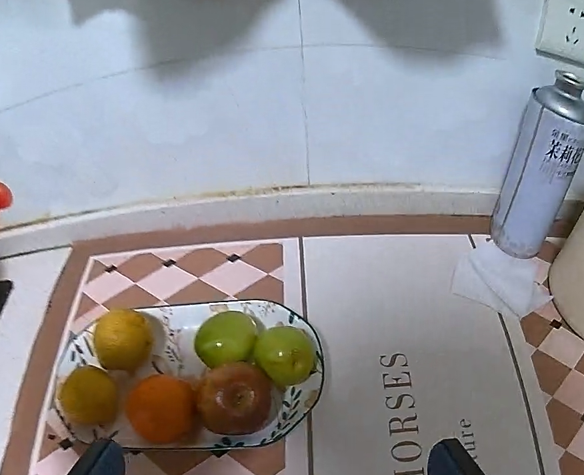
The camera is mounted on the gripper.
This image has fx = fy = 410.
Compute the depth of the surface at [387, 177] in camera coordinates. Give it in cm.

roughly 51.3 cm

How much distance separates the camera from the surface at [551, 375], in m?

roughly 0.357 m

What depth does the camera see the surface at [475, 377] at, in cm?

roughly 36.4 cm

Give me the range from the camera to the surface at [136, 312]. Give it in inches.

roughly 14.8 in

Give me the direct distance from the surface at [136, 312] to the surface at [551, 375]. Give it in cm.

roughly 43.6 cm

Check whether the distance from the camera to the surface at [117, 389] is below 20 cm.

no

